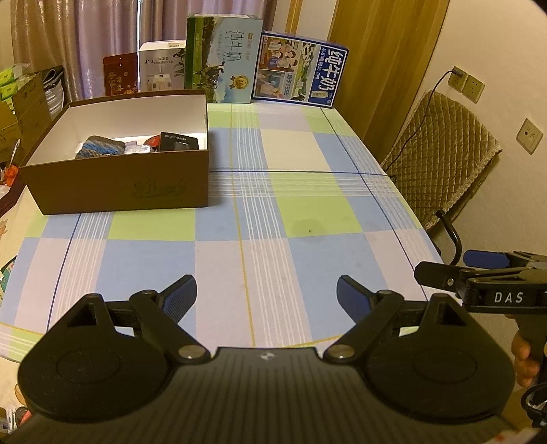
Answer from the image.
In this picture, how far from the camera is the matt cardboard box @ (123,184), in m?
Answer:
Its depth is about 0.346 m.
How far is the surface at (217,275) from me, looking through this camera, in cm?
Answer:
That's 34.0 cm.
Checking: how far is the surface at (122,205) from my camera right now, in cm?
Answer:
The depth is 37.5 cm.
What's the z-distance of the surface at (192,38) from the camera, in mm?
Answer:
It's about 522 mm away.
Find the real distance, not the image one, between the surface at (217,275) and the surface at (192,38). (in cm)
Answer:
Best guess: 58.6 cm.
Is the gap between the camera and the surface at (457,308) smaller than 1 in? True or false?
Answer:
False
